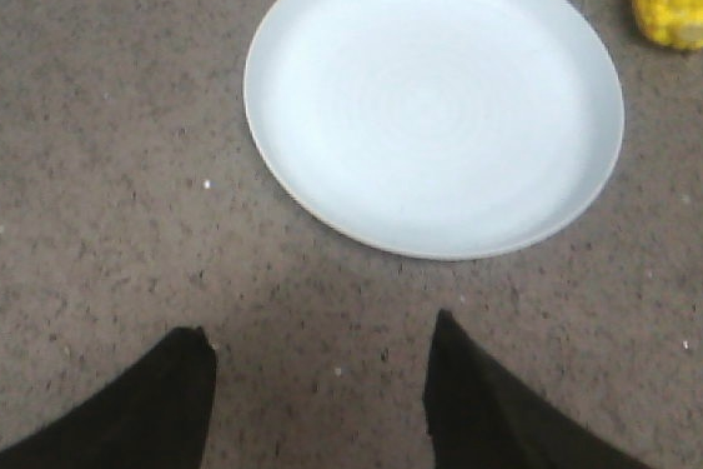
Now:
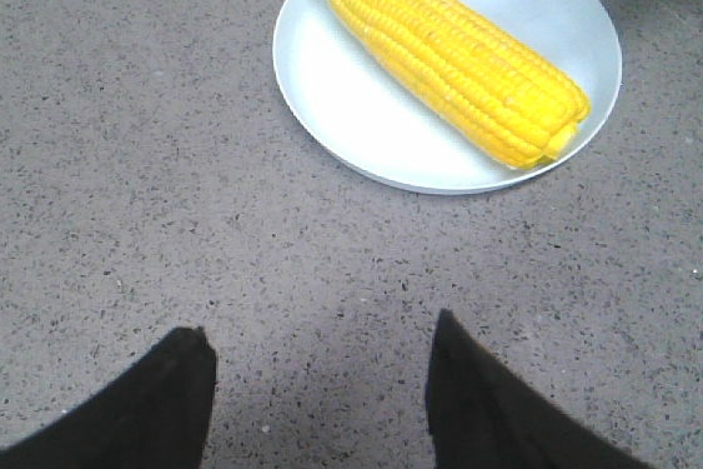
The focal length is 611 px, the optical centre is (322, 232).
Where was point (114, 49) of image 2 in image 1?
[61, 69]
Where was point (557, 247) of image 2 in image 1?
[545, 314]
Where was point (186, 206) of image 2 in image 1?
[144, 261]
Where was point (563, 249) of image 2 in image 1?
[552, 317]
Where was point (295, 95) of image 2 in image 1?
[267, 136]
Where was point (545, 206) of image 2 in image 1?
[533, 269]
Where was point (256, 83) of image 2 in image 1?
[224, 117]
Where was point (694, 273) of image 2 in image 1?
[685, 346]
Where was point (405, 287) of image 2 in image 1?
[384, 359]
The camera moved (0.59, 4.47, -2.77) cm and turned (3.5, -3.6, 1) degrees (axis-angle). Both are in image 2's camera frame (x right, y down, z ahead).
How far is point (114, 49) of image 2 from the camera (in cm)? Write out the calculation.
Same point in image 1: (61, 69)
Lens distortion: small
Without the rotation = (61, 69) rotated by (-3.5, 3.6, -1) degrees = (106, 116)
Disparity in y = 116 - 49 = 67 px
Pixels from centre = 116 - 232 = -116 px
Depth = (focal length * move down - pixels from centre * move ahead) / disparity = (611 * 4.47 - (-116) * (-2.77)) / 67 = (2731.17 - 321.32) / 67 = 2409.85 / 67 = 36.0 cm
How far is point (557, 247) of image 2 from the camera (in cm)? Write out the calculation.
Same point in image 1: (545, 314)
Lens distortion: small
Without the rotation = (545, 314) rotated by (-3.5, 3.6, -1) degrees = (594, 351)
Disparity in y = 351 - 247 = 104 px
Pixels from centre = 351 - 232 = 119 px
Depth = (focal length * move down - pixels from centre * move ahead) / disparity = (611 * 4.47 - 119 * (-2.77)) / 104 = (2731.17 - (-329.63)) / 104 = 3060.8 / 104 = 29.4 cm
